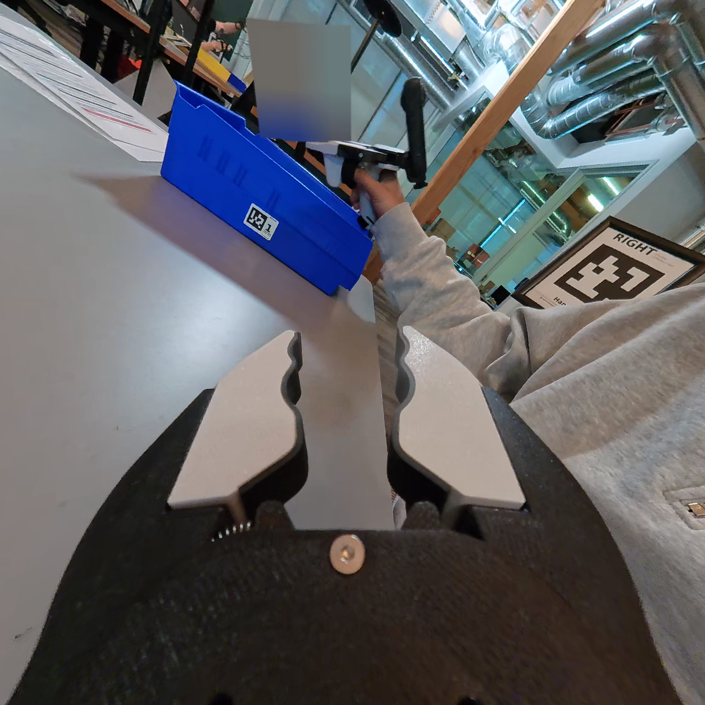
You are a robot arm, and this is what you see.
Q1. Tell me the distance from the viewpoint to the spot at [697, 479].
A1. 190 mm

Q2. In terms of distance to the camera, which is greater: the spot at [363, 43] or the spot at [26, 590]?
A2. the spot at [363, 43]

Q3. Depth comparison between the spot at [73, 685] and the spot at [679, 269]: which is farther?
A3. the spot at [679, 269]

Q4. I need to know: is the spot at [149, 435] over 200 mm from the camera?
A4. no

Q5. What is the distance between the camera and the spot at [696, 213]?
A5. 2387 mm

